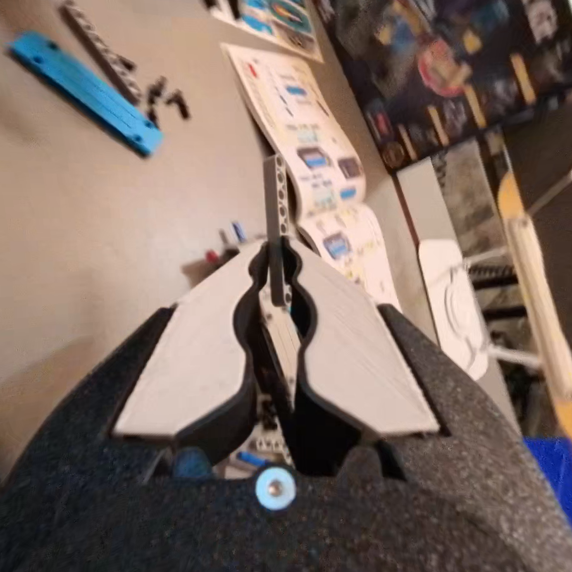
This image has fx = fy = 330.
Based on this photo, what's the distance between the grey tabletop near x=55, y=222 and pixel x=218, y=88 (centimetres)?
18.9 cm
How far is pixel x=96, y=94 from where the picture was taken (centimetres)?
20.8 cm
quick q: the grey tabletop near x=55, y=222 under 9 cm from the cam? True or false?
false
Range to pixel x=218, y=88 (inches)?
11.5 in
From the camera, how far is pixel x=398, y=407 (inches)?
2.7 in
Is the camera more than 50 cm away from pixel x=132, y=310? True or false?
false
